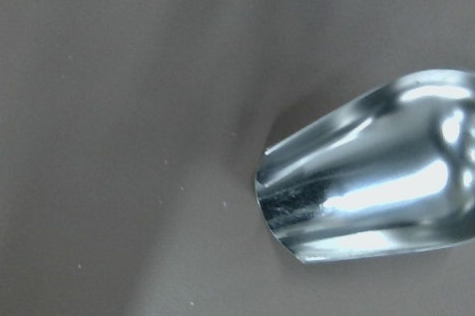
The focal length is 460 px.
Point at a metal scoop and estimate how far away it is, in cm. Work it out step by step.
Position in the image: (420, 164)
Endpoints: (399, 79), (428, 249)
Apparent size = √((428 − 399)² + (249 − 79)²) = 172 px
Actual size ≈ 9.5 cm
Distance from the camera = focal length × actual size ÷ apparent size = 460 × 9.5 ÷ 172 = 25.4 cm
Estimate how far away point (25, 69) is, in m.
0.27
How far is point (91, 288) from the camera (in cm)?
27.1
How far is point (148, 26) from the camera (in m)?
0.27
